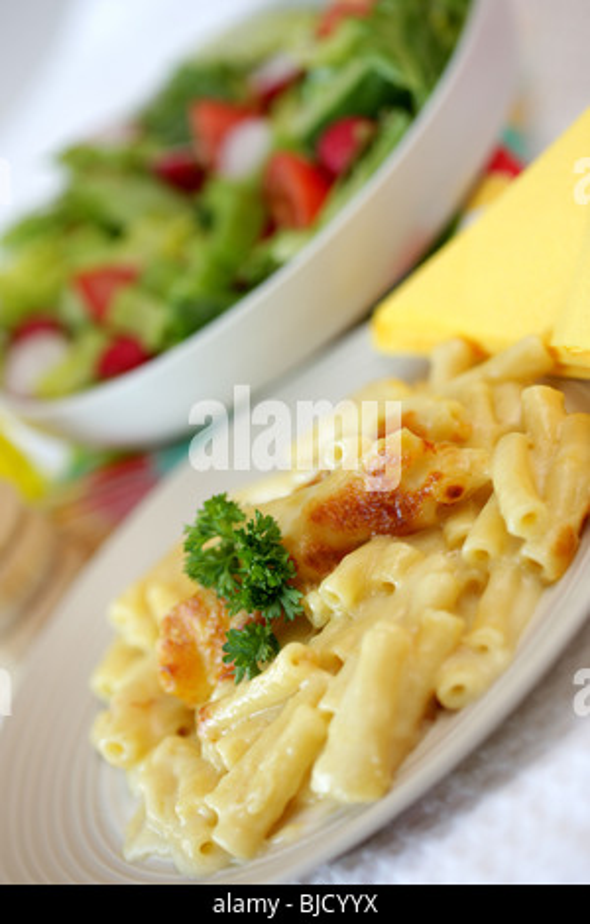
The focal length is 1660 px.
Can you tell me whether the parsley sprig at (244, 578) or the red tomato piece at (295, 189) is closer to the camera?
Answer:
The parsley sprig.
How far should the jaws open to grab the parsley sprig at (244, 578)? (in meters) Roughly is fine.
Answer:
0.03 m.
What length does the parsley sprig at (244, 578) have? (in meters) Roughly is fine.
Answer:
0.05 m.
